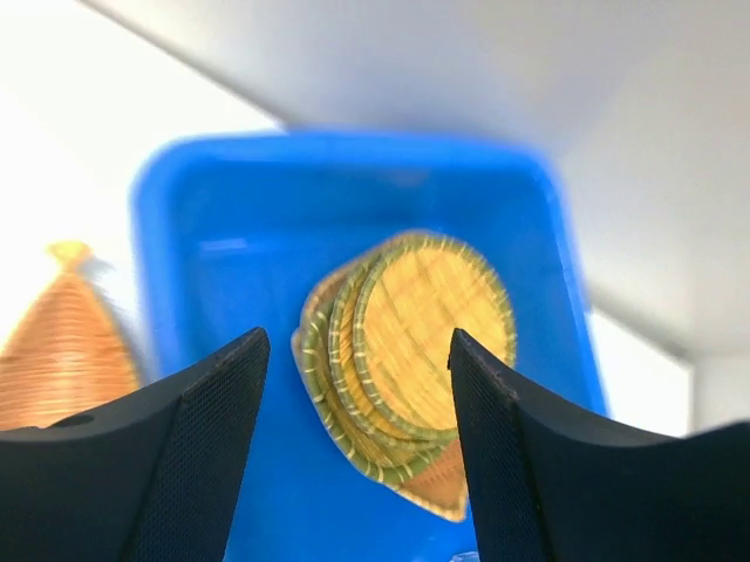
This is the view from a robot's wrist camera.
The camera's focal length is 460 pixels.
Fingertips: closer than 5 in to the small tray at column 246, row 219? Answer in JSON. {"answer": false}
